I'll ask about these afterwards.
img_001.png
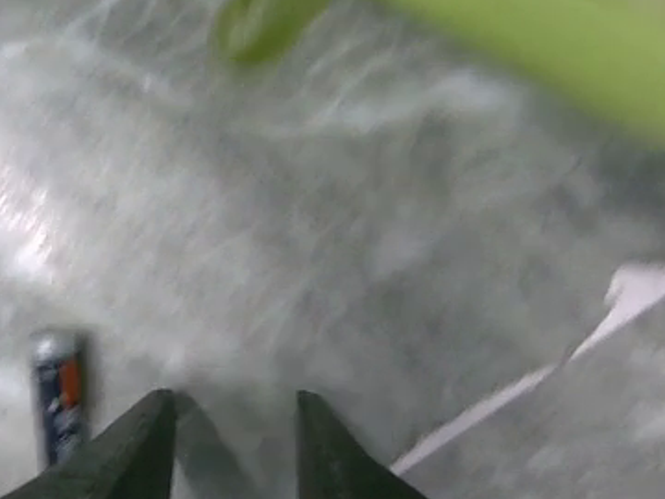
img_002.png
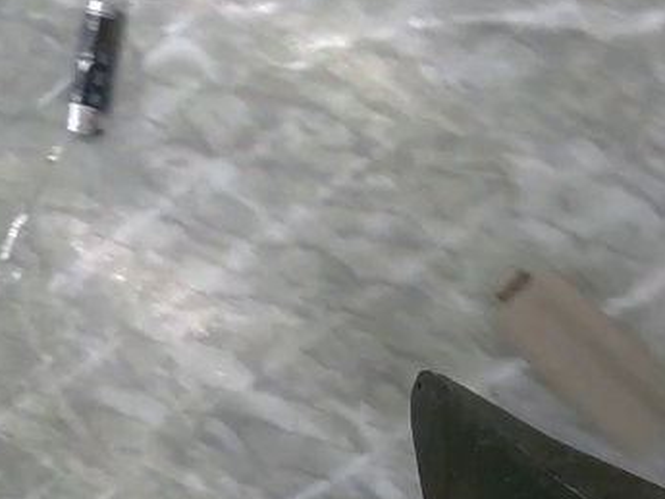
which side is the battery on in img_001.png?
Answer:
left
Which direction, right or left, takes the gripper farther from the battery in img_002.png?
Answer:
right
